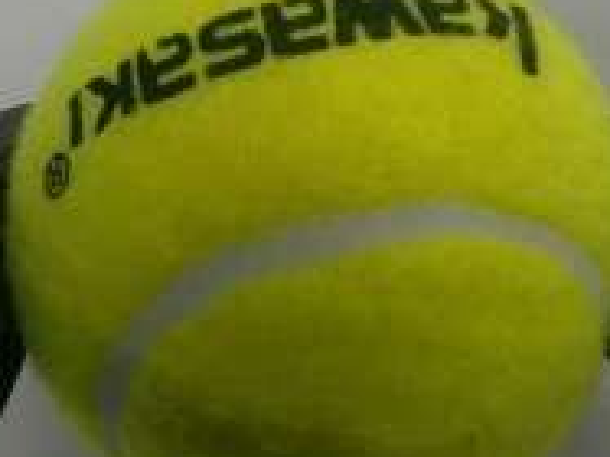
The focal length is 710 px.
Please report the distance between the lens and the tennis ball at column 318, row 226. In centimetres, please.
5.5 cm

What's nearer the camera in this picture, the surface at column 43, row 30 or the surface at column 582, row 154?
the surface at column 582, row 154

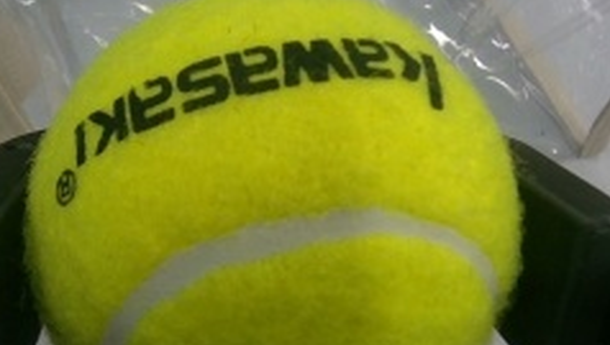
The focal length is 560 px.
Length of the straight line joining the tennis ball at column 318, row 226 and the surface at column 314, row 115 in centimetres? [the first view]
0.9 cm

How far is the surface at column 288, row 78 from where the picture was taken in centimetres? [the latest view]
6.2 cm

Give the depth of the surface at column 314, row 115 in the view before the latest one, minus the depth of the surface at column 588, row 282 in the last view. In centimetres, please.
-2.3 cm

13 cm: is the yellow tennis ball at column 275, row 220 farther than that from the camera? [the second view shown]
nope

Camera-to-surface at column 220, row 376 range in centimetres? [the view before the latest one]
5.9 cm

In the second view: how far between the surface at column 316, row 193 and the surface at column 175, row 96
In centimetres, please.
1.9 cm

